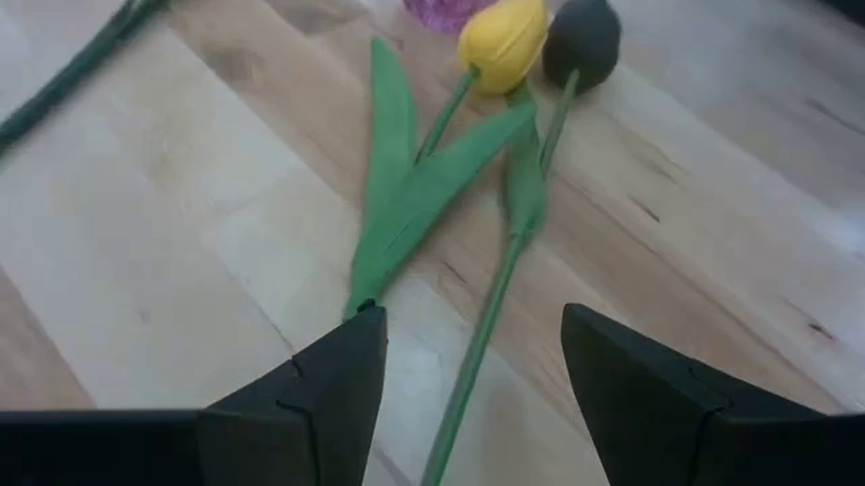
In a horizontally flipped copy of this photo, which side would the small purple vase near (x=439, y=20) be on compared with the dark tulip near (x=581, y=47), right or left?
Right.
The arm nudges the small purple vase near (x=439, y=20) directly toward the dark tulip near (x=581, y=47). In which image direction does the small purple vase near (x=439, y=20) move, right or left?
Right.
